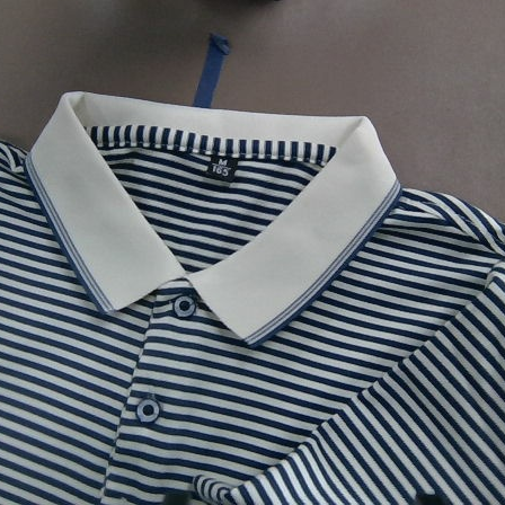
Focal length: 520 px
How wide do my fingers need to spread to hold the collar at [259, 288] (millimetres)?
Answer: 102 millimetres.
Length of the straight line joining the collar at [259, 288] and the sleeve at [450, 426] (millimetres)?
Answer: 104 millimetres.
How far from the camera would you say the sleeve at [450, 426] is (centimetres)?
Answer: 22.7 centimetres.
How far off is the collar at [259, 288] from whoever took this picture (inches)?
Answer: 10.0 inches.
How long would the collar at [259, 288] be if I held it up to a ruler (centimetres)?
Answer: 16.5 centimetres.
